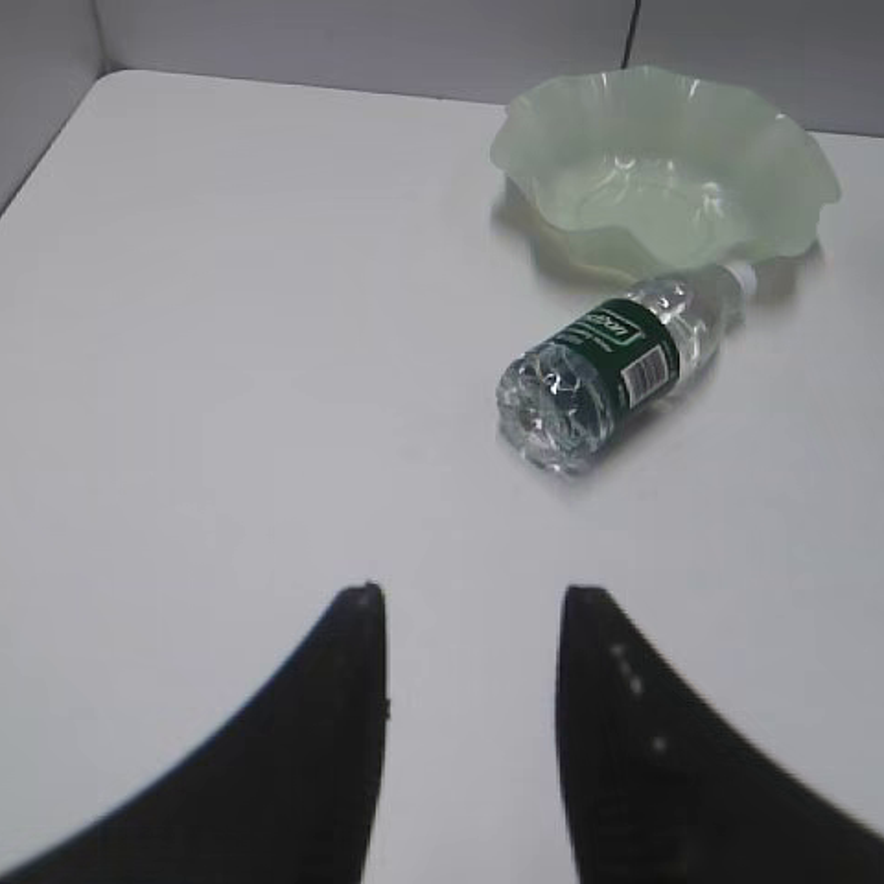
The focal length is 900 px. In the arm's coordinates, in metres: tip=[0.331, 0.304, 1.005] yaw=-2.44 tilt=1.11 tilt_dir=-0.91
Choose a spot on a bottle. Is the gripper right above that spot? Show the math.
Bottle: pixel (610, 365)
Where the gripper would land: below the picture
Offset right in the picture ≈ 0.090 m
Offset up in the picture ≈ 0.251 m
Picture right, in the arm's axes = (cos(yaw), sin(yaw)) = (cos(-2.44), sin(-2.44)) = (-0.764, -0.645)
Picture up, in the arm's axes = (-sin(yaw), cos(yaw)) = (0.645, -0.764)
Move = offset right × picture right + offset up × picture up = 0.090 × (-0.764, -0.645) + 0.251 × (0.645, -0.764) = (0.093, -0.250) m
Target = tip + move = (0.331, 0.304) + (0.093, -0.250) = (0.424, 0.054) m
Length of the move = √(0.093² + (-0.250)²) = 0.267 m
Lined up (within 0.02 m)? 0.267 ≥ 0.02, so no
